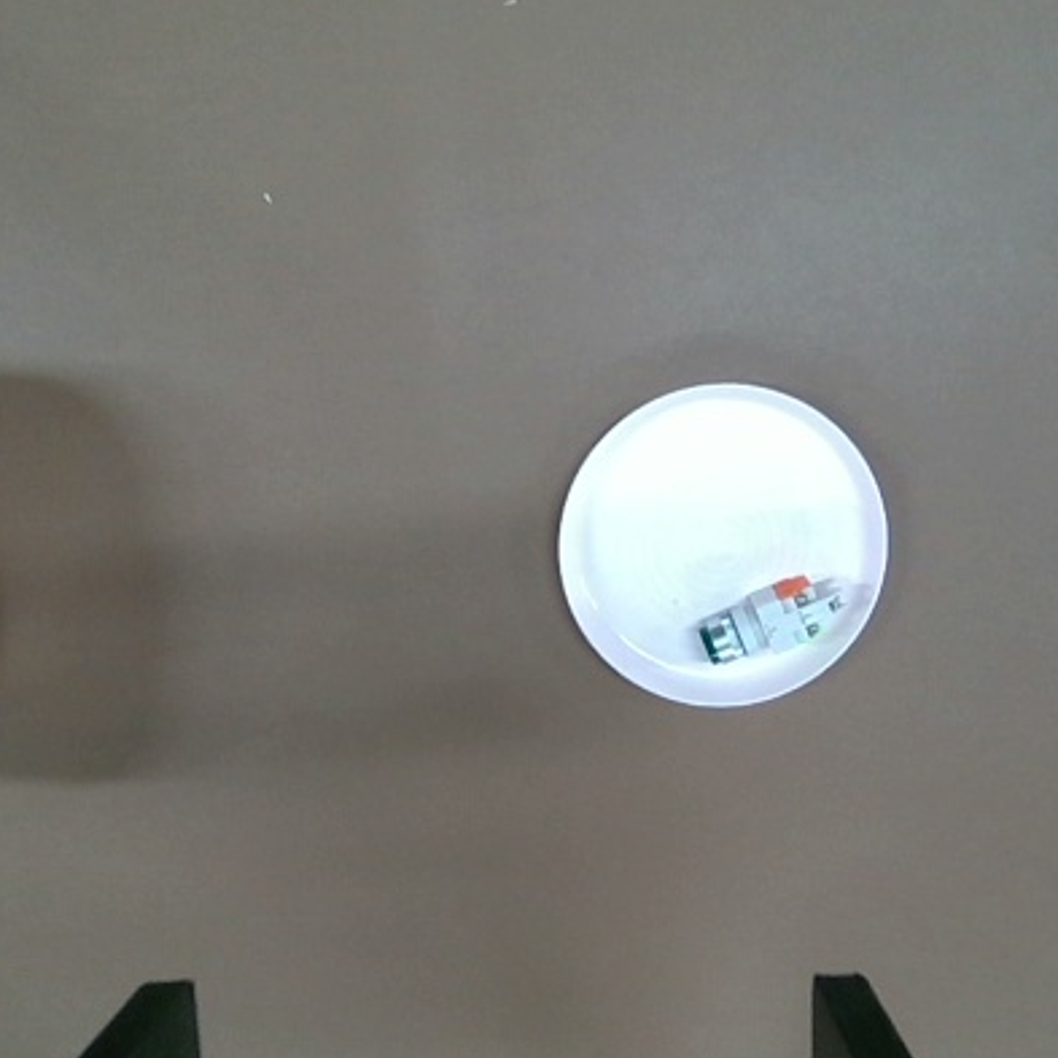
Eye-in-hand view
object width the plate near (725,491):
18.5 centimetres.
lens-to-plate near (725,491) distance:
59.6 centimetres.
